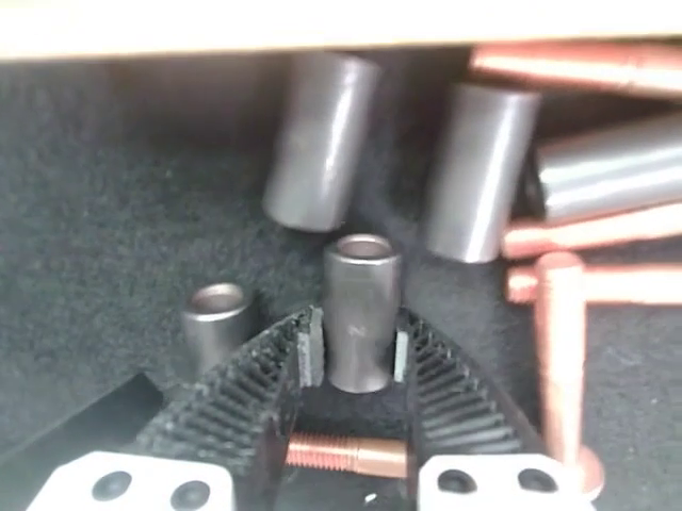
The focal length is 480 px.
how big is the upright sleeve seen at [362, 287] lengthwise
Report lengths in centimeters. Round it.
4 cm
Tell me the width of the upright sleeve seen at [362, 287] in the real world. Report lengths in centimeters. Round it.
2 cm
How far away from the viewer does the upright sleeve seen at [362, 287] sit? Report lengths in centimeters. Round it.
11 cm
